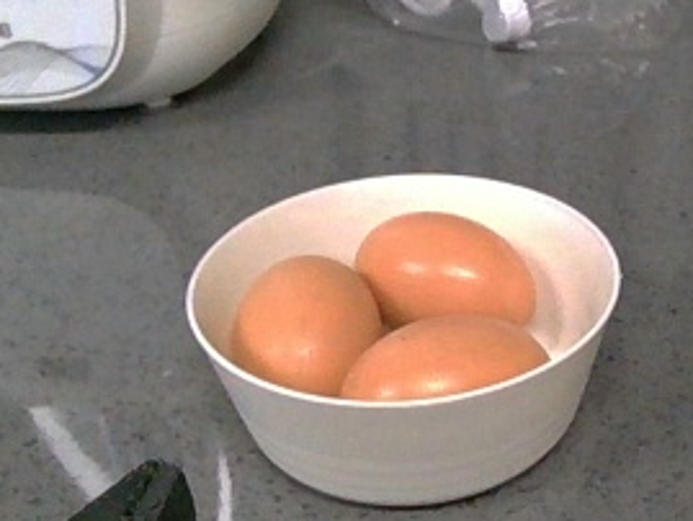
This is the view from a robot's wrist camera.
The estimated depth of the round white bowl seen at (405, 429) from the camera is 242 millimetres.
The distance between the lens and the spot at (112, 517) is 93 millimetres.
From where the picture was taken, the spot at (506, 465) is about 263 millimetres away.
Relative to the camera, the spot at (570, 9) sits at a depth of 561 millimetres.
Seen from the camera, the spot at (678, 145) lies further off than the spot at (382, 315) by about 148 millimetres.
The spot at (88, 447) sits 309 millimetres from the camera.
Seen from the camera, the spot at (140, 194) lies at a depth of 451 millimetres.
